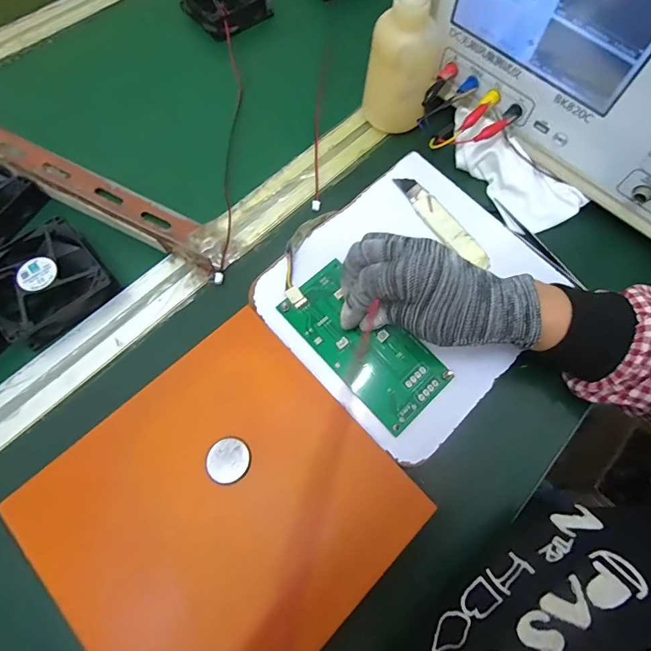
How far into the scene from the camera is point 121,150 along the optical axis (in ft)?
1.494

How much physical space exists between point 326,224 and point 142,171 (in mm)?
250

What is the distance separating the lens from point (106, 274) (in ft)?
1.094

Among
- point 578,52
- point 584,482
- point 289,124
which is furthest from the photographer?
point 584,482

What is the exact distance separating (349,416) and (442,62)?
342mm

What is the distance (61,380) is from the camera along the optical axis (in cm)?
33.2

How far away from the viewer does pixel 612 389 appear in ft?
0.934

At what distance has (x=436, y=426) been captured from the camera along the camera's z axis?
0.296 meters

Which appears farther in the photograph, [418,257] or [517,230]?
[517,230]

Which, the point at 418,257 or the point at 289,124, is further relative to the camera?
the point at 289,124

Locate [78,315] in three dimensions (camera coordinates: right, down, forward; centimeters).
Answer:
(-19.5, -1.0, 34.2)

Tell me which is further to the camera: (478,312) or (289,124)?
(289,124)

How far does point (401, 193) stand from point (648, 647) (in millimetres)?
324

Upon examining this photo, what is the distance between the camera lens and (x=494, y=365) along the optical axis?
1.005 ft

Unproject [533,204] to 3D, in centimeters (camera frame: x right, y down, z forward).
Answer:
(19.5, -11.4, 35.3)

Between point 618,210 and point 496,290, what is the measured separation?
18.9 centimetres

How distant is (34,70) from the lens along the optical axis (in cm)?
43.1

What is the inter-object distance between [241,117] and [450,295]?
1.283ft

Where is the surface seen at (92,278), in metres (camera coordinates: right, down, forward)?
(-0.181, -0.039, 0.334)

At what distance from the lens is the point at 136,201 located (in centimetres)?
37.7

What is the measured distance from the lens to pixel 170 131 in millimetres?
480

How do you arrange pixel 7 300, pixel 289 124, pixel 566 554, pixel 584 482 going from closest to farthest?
1. pixel 566 554
2. pixel 7 300
3. pixel 289 124
4. pixel 584 482

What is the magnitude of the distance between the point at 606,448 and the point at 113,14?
1.051m
